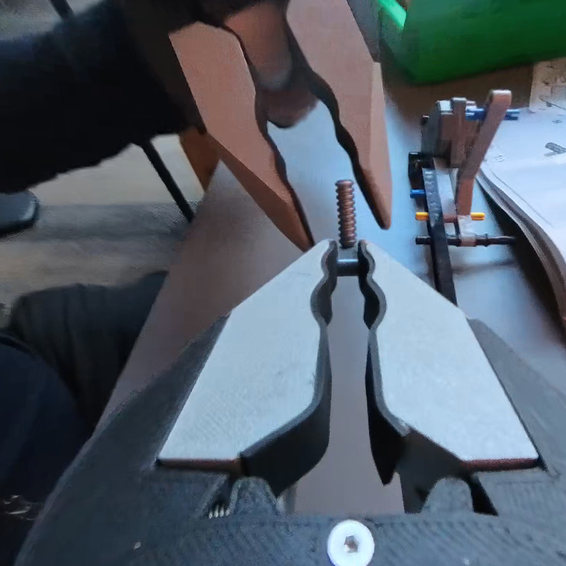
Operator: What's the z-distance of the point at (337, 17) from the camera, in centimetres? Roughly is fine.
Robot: 15
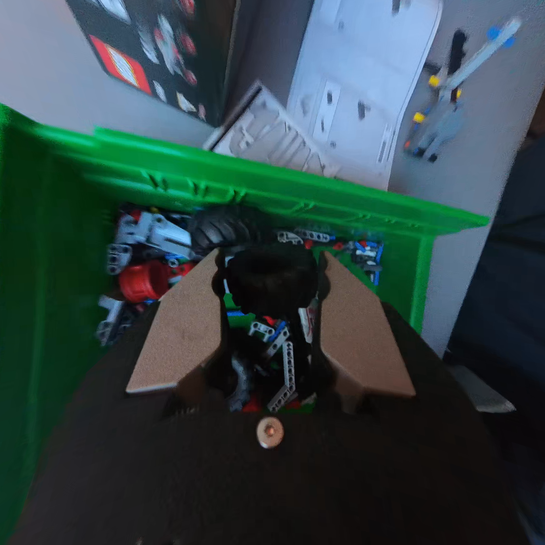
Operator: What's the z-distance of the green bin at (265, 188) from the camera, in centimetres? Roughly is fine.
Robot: 14
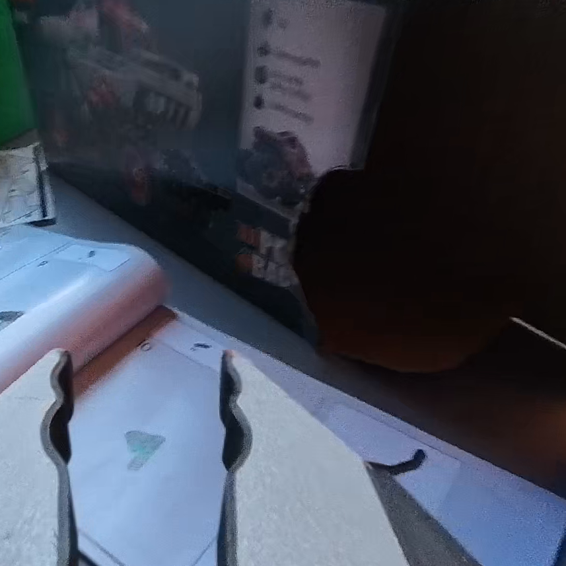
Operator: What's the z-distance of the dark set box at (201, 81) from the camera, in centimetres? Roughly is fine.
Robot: 25
